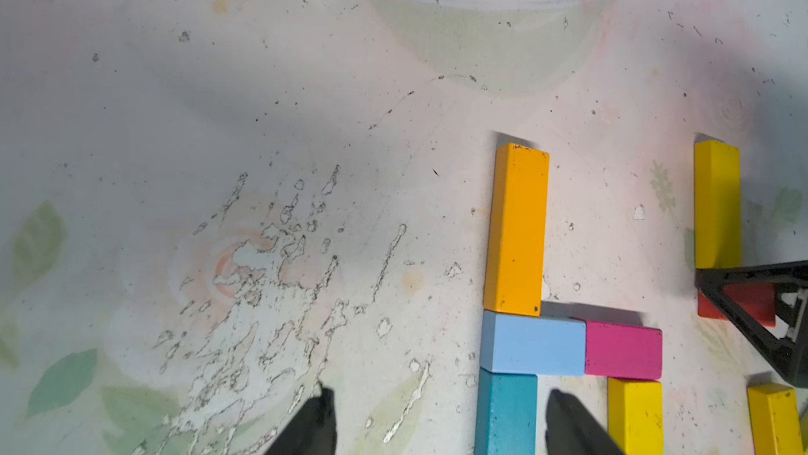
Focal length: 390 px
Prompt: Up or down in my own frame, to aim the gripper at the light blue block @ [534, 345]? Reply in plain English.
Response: In the tool frame, the vertical direction toward the light blue block @ [534, 345] is down.

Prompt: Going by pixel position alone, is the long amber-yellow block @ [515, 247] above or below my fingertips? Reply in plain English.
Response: The long amber-yellow block @ [515, 247] appears above the fingertips in the image.

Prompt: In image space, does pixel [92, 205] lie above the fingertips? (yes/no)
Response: Yes.

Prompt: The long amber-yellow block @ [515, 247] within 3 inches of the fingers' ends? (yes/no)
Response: no

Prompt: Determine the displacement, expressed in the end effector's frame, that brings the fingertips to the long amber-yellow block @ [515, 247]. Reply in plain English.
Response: Move the gripper 1.6 inches right, 1.7 inches down and 4.4 inches forward.

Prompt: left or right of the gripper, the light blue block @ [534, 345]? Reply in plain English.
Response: Hmm, right.

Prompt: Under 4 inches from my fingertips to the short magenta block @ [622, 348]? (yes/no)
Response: no

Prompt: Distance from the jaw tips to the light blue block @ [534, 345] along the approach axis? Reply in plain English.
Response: Approx. 3.4 inches.

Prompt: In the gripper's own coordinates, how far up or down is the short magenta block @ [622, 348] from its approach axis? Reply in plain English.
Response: In the gripper's frame, the vertical correction needed to align with the short magenta block @ [622, 348] is 4.1 inches down.

